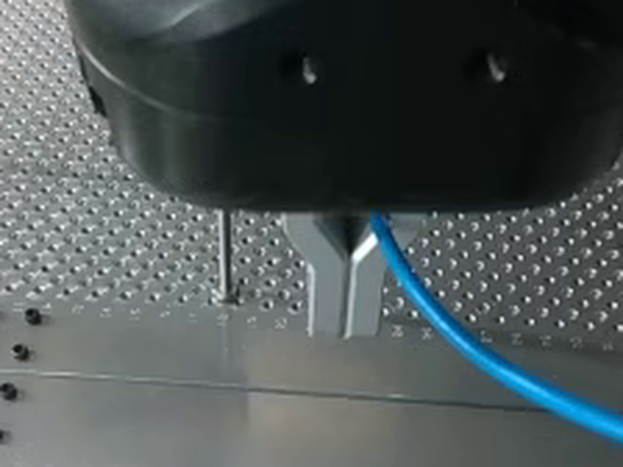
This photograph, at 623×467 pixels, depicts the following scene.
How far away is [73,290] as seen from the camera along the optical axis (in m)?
0.583

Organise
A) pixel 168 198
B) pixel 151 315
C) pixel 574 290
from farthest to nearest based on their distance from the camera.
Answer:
1. pixel 168 198
2. pixel 574 290
3. pixel 151 315

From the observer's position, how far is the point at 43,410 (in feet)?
1.685

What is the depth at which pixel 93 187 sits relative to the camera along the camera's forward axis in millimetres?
656

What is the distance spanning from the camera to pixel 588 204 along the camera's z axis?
0.678m

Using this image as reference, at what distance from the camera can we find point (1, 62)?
0.764 metres

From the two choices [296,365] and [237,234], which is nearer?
[296,365]

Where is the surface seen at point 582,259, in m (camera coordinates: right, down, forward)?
(0.200, 0.020, 0.634)

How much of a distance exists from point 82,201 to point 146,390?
0.186 meters

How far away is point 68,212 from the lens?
635mm

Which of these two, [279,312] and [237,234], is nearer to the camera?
[279,312]

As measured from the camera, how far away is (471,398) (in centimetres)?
54.0

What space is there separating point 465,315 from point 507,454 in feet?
0.356

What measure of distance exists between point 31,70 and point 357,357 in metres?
0.414

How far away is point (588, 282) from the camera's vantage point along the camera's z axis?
619 mm

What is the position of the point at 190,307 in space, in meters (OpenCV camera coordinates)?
(-0.084, 0.051, 0.579)

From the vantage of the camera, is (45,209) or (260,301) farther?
(45,209)

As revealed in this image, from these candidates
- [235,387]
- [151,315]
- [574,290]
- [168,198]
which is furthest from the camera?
[168,198]

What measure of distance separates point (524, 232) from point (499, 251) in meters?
0.031

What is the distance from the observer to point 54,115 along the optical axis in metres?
0.715

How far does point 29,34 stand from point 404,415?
1.700 ft

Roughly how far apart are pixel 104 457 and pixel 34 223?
0.210 metres

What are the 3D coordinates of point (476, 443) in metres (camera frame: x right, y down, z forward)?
(0.101, 0.129, 0.519)
